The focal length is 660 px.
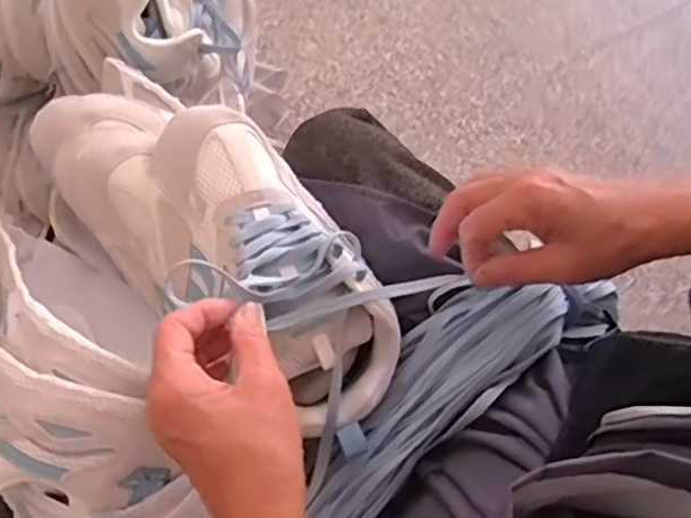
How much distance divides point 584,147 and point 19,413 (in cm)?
94.8

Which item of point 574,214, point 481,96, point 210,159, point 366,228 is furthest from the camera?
point 481,96

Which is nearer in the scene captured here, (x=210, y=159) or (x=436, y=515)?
(x=436, y=515)

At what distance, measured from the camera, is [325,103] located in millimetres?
1137

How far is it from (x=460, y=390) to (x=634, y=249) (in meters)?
0.14

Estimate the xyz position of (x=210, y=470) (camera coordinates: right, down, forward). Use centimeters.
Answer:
(-6.5, 10.2, 31.8)

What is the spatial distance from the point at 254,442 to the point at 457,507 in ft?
0.45

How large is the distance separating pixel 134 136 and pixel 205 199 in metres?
0.08

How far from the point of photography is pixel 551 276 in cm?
38.6

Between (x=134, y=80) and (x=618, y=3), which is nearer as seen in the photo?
(x=134, y=80)

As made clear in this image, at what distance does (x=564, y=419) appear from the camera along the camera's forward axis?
39.0 cm

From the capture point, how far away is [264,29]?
3.965ft

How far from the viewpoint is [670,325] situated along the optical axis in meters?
0.97

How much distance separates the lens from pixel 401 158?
1.699 feet

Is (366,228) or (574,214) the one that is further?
(366,228)

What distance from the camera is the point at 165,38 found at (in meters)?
0.56

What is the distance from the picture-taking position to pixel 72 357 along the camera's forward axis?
37.1 cm

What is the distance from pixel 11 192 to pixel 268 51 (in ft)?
1.90

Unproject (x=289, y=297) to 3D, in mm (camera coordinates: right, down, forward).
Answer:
(-34, 24, 405)

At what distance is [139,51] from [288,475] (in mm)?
397

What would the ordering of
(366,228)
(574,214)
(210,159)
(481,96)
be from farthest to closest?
(481,96), (366,228), (210,159), (574,214)

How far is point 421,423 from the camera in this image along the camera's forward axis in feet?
1.41

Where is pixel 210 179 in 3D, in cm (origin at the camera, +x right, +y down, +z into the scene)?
(-8.8, -5.1, 42.7)
